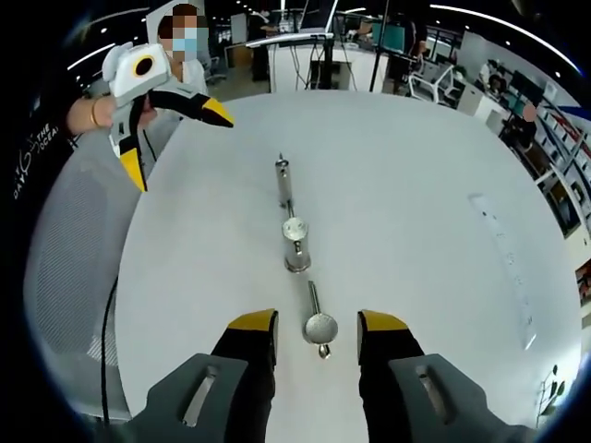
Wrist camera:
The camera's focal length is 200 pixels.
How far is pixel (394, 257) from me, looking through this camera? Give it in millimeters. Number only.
199
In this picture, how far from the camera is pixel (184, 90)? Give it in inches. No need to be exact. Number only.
6
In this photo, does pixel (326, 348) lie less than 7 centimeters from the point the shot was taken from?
no
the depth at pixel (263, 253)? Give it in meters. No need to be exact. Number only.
0.20
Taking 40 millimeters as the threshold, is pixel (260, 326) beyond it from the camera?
yes
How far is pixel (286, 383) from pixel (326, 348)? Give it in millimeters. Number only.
50
